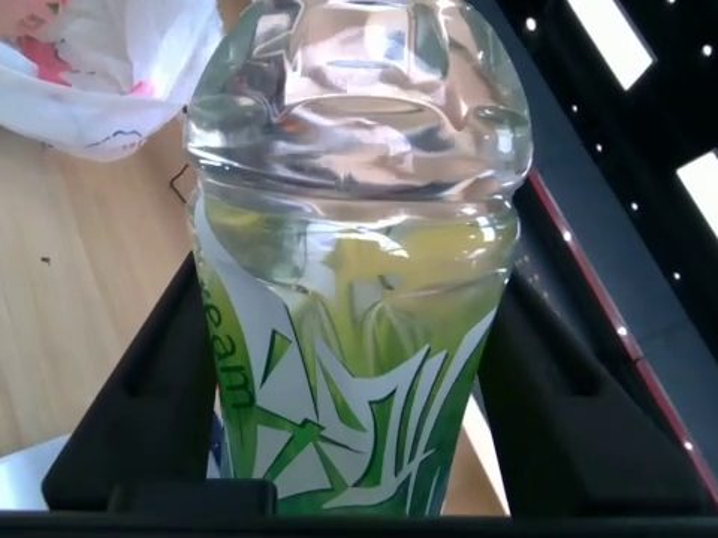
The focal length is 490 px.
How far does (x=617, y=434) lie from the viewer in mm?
76

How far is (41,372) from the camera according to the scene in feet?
0.72

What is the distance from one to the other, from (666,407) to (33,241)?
2.04 meters

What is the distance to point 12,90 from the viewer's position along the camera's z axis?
0.749 feet

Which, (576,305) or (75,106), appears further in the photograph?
(576,305)

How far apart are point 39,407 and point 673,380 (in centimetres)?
216.1

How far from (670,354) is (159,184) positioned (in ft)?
6.66

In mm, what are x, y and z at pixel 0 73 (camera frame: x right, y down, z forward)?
(-174, -95, 219)

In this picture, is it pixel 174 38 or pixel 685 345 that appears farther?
pixel 685 345

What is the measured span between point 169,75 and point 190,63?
1.9 centimetres

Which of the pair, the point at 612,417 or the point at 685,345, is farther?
the point at 685,345

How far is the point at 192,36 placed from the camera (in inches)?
13.88

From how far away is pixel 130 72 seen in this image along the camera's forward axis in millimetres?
353

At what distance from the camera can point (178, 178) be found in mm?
505

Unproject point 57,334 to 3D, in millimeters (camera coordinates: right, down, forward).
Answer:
(-157, 34, 241)

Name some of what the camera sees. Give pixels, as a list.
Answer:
- green-label bottle (347, 299)

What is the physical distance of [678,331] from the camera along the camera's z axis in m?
1.94

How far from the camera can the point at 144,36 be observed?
349mm
